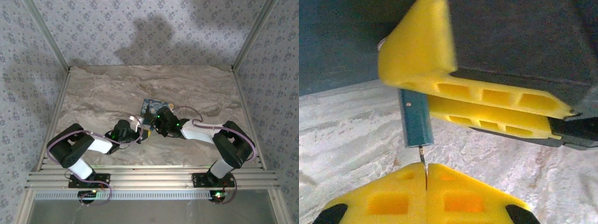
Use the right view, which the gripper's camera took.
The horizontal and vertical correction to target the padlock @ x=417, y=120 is 0.3 centimetres to the left and 2.1 centimetres up.
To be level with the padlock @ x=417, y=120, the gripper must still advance 0.8 centimetres.
